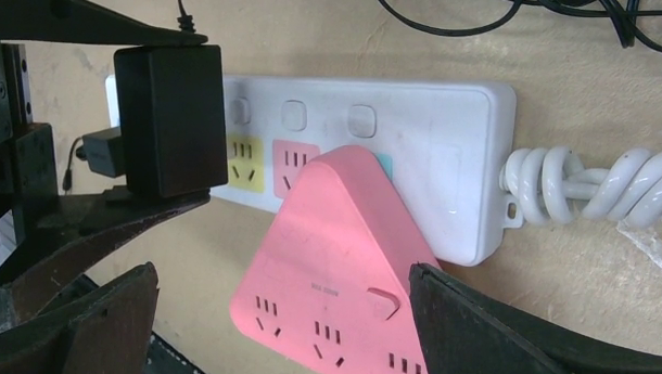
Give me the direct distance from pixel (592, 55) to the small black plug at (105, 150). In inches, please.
about 10.2 inches
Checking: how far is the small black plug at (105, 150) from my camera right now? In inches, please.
about 11.1 inches
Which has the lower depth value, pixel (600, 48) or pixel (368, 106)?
pixel (600, 48)
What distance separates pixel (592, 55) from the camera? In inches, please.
about 7.6 inches
